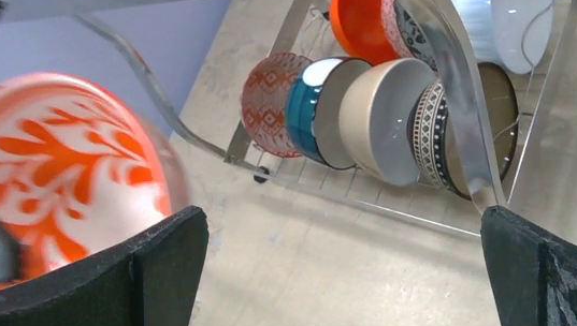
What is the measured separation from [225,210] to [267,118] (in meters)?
0.225

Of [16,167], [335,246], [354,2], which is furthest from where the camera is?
[335,246]

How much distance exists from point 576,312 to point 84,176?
0.213 meters

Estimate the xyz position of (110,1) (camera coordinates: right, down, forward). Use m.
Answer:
(-0.089, -0.082, 0.248)

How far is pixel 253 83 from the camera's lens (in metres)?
0.510

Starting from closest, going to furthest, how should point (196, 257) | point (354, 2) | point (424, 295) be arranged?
point (196, 257)
point (424, 295)
point (354, 2)

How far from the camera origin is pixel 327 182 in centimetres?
57.2

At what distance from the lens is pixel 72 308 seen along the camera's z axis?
0.082 meters

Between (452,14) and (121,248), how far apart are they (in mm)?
176

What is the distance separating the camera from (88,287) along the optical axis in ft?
0.288

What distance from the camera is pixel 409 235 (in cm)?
46.8

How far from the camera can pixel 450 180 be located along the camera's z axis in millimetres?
340

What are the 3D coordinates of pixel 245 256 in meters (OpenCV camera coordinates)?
(-0.054, 0.122, 0.617)

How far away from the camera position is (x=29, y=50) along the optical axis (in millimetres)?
748

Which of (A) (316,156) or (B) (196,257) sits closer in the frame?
(B) (196,257)

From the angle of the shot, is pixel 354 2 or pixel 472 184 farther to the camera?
pixel 354 2

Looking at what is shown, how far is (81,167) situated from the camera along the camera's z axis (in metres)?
0.231

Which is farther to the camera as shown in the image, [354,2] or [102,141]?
[354,2]

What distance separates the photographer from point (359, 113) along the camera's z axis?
39.1 cm

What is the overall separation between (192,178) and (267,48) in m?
0.240

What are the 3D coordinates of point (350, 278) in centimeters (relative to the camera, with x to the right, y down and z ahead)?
(6.8, 12.4, 49.8)

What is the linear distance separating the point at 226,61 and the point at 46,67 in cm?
27.2

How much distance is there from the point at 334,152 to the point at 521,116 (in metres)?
0.175
